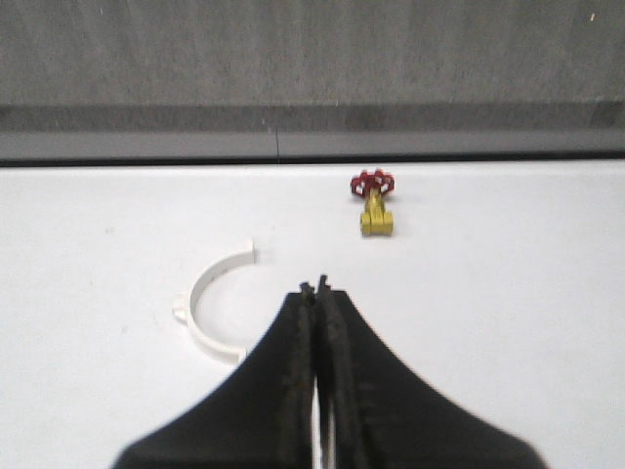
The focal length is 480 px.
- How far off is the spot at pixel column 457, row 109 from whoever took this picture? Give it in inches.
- About 22.0 inches from the camera.
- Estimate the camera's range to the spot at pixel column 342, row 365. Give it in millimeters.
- Looks like 85 millimeters.
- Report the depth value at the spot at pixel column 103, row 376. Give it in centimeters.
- That's 41.4 centimeters.
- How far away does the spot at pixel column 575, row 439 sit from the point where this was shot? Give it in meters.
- Depth: 0.365 meters.
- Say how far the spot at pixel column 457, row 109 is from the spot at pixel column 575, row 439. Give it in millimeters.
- Straight line: 351 millimeters.
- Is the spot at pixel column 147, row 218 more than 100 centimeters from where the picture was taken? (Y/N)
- N
